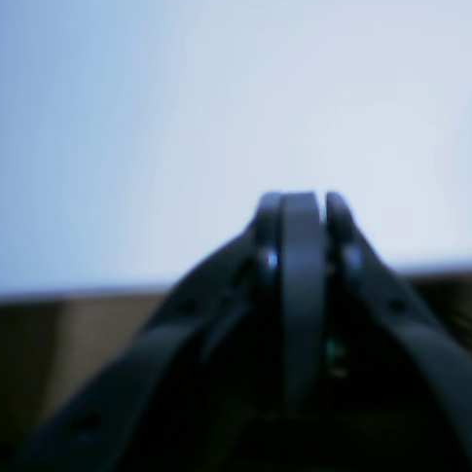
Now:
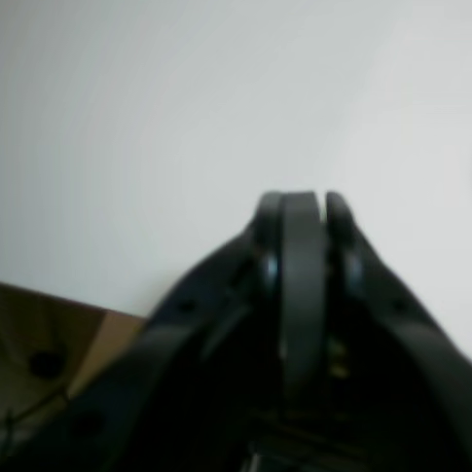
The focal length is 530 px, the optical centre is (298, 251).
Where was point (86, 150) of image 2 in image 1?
out of view
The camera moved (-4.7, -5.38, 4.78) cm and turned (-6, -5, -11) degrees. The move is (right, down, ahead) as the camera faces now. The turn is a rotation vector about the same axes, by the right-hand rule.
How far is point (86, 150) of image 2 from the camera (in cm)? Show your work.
Same point in image 1: out of view, so can't triangulate
Depth ~ 25.1 cm
